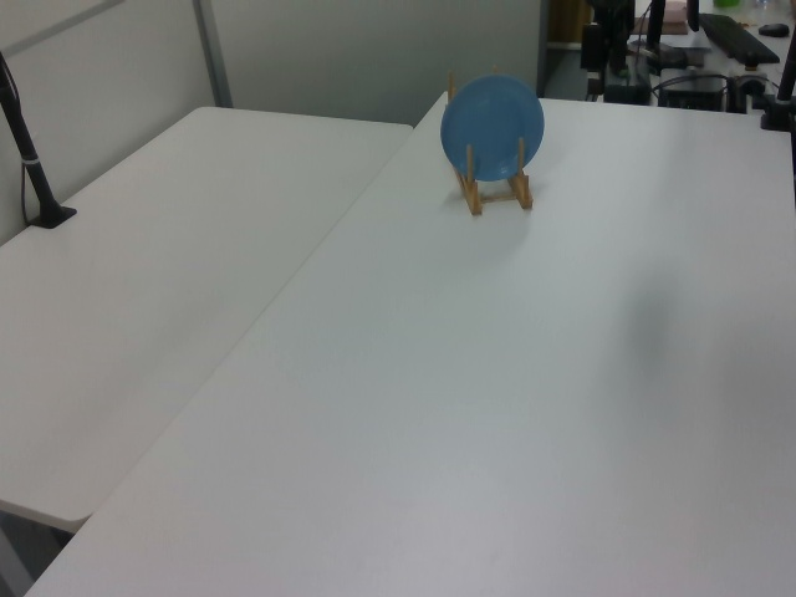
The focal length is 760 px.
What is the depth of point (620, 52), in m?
1.09
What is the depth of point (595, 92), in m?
1.04
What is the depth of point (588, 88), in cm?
103.8
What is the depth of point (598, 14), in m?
0.99
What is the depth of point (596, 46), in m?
0.98
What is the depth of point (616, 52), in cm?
109.2
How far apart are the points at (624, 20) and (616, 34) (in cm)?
3.3
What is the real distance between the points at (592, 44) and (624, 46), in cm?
12.1
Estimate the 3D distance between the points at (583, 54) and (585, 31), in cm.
2.9
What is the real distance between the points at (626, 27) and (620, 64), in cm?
6.7
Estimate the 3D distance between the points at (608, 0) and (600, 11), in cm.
1.8
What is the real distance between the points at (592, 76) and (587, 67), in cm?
2.8
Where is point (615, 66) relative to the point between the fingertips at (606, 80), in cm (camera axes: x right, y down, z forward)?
2.0, -2.8, 2.7
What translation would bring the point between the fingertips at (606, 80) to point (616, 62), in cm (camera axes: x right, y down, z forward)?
2.1, -3.2, 2.3
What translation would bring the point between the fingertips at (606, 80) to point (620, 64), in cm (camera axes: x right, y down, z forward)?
2.6, -3.0, 2.1
